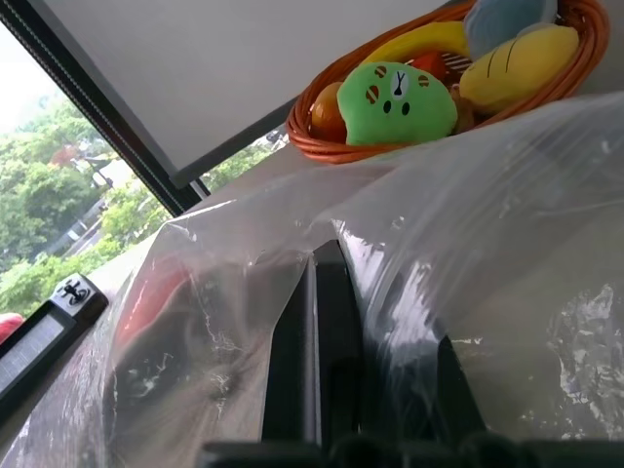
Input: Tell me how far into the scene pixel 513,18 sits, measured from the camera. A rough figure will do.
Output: 319 millimetres
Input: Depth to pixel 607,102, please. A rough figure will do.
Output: 179 millimetres
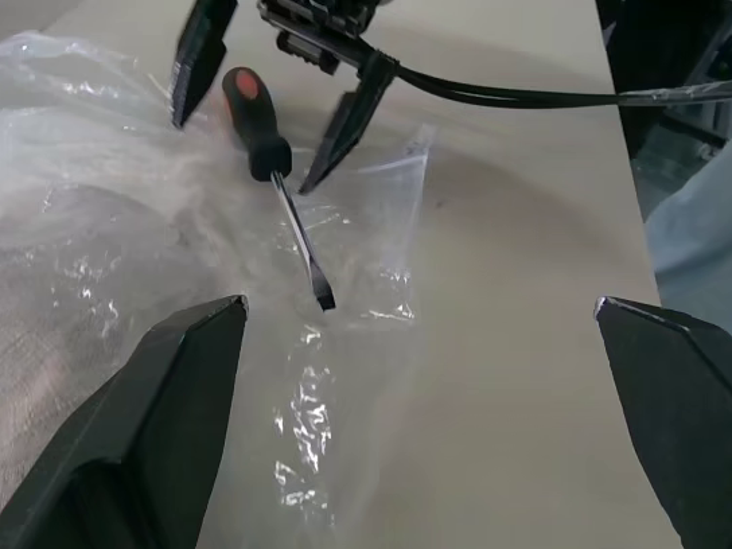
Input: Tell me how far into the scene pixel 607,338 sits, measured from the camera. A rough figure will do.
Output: 99 millimetres
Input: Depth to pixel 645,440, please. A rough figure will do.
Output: 83 millimetres
